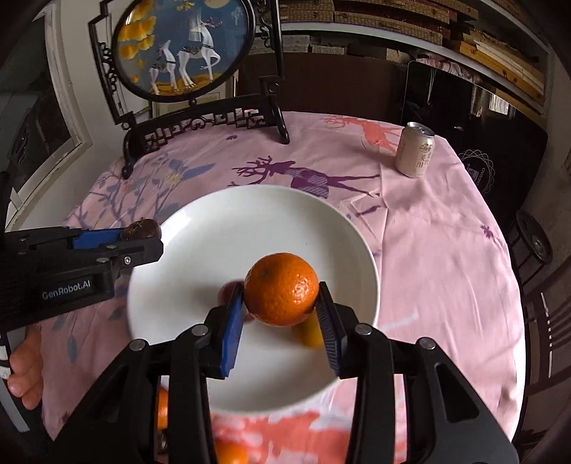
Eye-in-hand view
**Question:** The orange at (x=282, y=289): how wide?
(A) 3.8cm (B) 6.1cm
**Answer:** A

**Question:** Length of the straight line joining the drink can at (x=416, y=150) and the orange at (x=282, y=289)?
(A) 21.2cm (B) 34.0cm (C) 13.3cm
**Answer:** B

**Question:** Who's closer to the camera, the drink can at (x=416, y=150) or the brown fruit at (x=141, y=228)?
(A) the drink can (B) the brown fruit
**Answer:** B

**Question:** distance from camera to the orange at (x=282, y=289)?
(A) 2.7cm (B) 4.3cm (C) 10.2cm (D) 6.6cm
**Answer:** C

